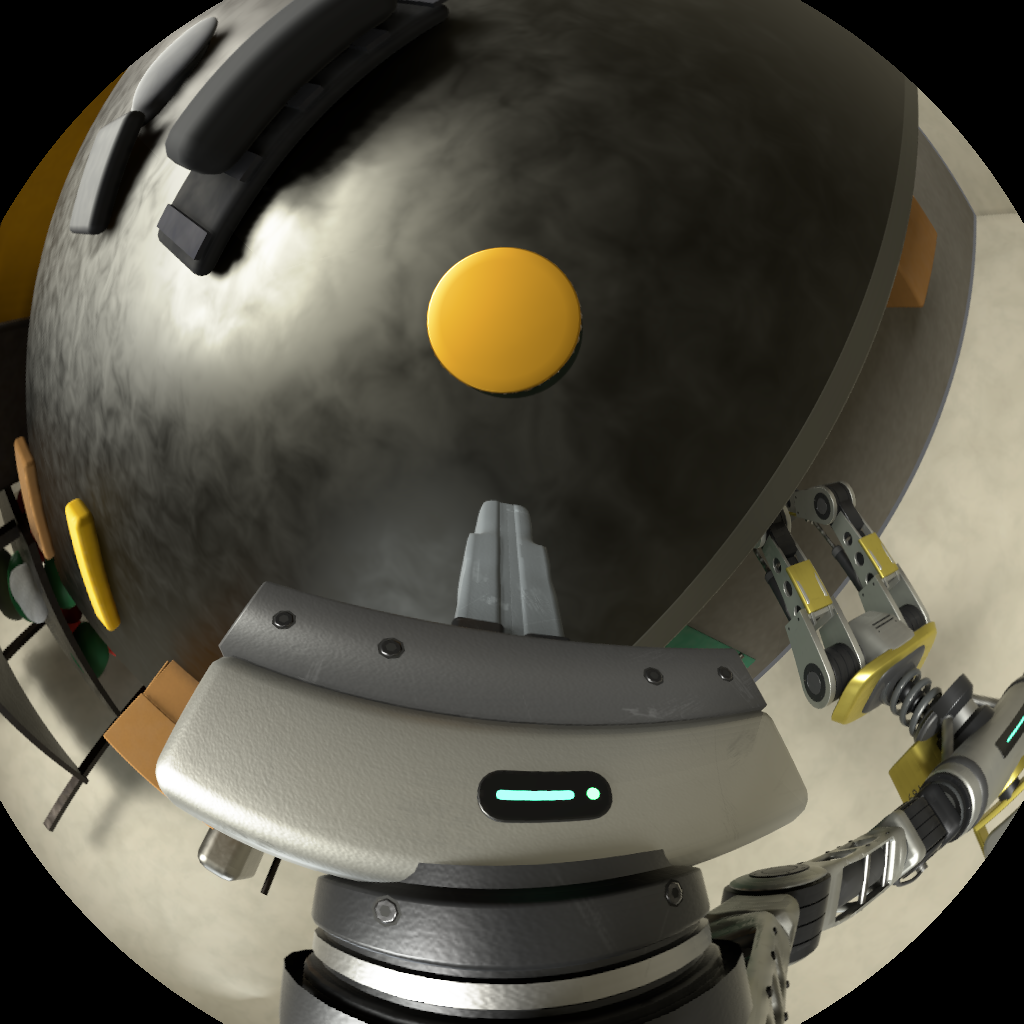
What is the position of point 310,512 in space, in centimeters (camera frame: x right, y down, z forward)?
(-20.4, 0.1, 32.0)

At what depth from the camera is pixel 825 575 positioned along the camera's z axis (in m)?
1.243

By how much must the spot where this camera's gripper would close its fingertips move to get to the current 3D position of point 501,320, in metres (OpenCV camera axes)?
(0.001, -0.076, -0.034)

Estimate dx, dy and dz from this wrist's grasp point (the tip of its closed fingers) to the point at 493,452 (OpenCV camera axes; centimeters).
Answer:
(-1.0, -5.3, 13.1)

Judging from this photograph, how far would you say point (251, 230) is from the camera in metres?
0.204

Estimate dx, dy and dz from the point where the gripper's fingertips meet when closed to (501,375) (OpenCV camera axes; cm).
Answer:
(0.1, -5.6, -2.5)

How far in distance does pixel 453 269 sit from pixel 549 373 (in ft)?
0.183

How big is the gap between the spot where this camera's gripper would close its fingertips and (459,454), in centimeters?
14.9

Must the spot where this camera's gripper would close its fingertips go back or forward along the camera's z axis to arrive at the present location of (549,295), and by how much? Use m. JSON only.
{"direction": "back", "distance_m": 0.039}

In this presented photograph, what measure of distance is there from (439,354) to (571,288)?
0.184 feet

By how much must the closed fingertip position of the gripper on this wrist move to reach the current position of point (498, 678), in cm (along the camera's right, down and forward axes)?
(0.2, 2.3, -9.7)

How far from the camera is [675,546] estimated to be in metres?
0.305

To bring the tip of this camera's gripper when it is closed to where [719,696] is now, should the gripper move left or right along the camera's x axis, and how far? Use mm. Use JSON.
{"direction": "right", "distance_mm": 48}

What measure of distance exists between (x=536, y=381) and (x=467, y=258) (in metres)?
0.056

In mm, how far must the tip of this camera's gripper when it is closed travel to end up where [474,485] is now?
149

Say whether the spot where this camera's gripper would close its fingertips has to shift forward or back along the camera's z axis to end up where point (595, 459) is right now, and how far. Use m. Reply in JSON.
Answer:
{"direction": "forward", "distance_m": 0.127}

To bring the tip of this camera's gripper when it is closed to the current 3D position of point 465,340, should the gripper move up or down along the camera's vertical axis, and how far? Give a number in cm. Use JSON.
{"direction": "up", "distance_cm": 7.0}

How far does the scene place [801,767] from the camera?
0.954 metres

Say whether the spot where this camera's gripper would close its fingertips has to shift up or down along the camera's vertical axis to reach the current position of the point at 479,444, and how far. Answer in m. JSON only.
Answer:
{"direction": "up", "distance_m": 0.059}

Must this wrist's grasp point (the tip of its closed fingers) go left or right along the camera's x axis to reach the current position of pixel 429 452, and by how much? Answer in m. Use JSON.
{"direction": "left", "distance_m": 0.064}
